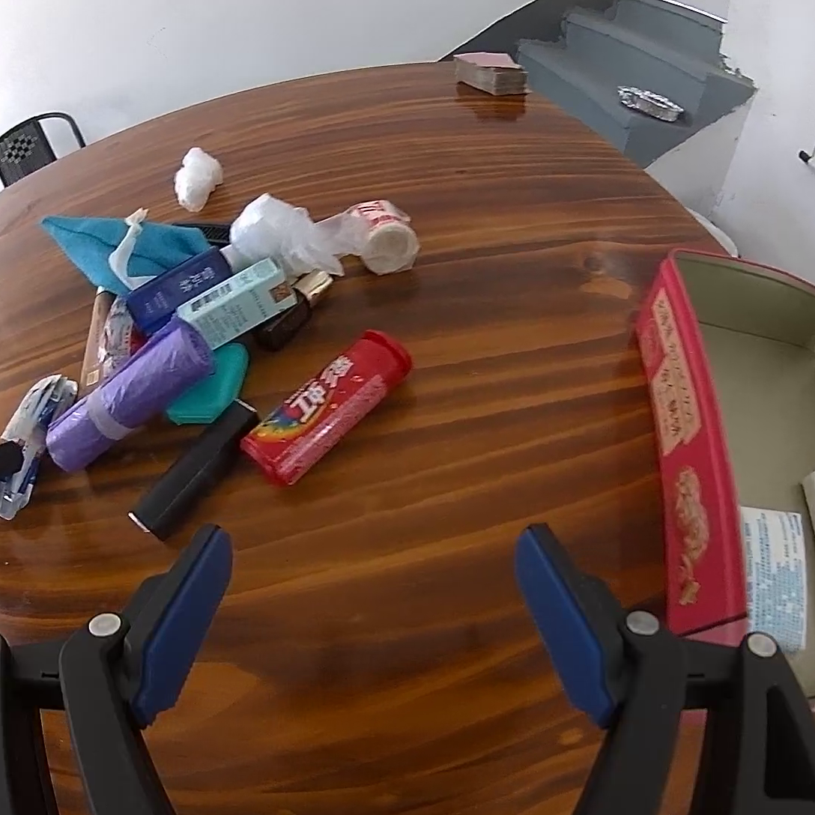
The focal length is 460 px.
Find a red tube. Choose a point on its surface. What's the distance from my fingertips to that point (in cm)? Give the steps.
Where the fingertips would meet: at (376, 536), depth ≈ 12.9 cm
Red tube: at (316, 416), depth ≈ 20.7 cm
Ahead = object depth - fingertip depth = 20.7 - 12.9 = 7.8 cm
Right of the fingertips ≈ -2.7 cm
Down from the fingertips ≈ -3.4 cm
Distance = √(ahead² + right² + down²) = √(7.8² + (-2.7)² + (-3.4)²) = 8.9 cm
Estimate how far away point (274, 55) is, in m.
1.42
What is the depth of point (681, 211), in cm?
33.3
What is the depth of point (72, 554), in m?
0.20
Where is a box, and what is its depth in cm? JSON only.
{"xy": [765, 379], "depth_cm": 22.0}
